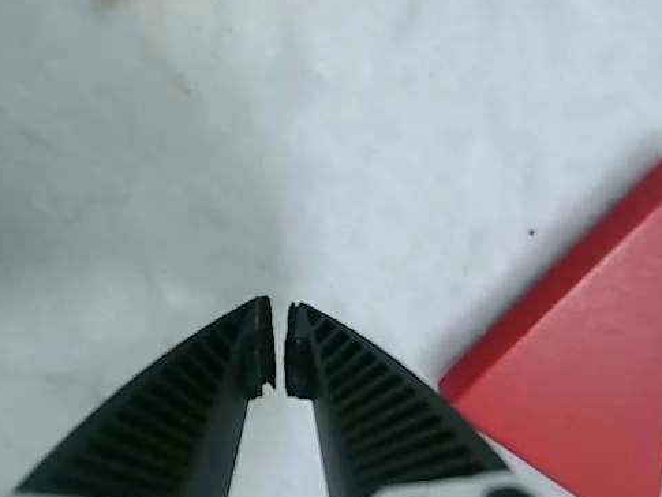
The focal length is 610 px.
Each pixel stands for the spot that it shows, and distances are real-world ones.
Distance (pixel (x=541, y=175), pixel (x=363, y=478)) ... 0.065 m
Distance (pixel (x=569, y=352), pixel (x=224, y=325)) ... 0.067 m
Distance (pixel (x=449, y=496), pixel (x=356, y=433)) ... 0.018 m
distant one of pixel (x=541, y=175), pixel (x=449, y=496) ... pixel (x=541, y=175)
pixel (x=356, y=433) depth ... 0.088 m
